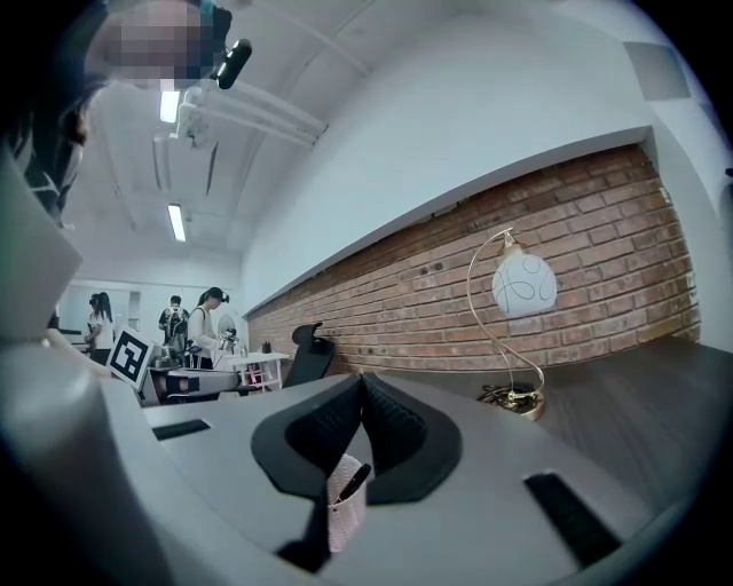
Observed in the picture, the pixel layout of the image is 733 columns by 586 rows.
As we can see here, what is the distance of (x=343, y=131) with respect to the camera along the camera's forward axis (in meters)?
1.088

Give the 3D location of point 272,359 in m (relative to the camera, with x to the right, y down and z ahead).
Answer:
(-0.905, 0.679, 1.481)

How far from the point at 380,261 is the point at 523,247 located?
0.700m

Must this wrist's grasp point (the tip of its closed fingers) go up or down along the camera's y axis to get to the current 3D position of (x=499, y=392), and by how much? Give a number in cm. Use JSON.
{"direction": "down", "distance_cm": 19.1}

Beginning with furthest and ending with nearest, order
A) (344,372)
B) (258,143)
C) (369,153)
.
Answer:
(258,143)
(344,372)
(369,153)

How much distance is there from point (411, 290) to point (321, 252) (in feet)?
2.153

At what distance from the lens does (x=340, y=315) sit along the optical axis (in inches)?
45.19

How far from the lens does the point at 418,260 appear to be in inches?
30.69

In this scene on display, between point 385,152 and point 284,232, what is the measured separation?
1.321 metres

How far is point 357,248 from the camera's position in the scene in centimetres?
97.4

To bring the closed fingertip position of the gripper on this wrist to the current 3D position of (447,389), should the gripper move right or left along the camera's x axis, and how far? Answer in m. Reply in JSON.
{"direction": "right", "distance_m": 0.269}

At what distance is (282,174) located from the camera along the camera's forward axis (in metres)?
2.056

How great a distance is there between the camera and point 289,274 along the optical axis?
148.6 centimetres

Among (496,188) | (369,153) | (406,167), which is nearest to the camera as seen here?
(496,188)

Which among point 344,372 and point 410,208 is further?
point 344,372

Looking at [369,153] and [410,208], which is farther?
[369,153]

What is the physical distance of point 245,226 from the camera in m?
3.007

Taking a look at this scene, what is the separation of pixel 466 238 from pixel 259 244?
288.9 cm

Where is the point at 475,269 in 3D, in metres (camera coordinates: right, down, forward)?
(0.426, -0.078, 0.602)

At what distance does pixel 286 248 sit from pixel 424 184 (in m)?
1.386

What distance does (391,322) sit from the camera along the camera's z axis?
0.864 meters

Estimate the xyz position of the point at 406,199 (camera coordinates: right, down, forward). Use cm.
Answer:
(17.2, -38.6, 68.2)

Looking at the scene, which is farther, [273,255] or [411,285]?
[273,255]

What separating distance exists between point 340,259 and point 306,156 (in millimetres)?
1399

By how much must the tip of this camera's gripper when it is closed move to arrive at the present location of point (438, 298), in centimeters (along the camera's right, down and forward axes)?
(31.4, -1.7, 59.7)

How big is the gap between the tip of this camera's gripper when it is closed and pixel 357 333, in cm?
94.4

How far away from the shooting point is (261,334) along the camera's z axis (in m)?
2.640
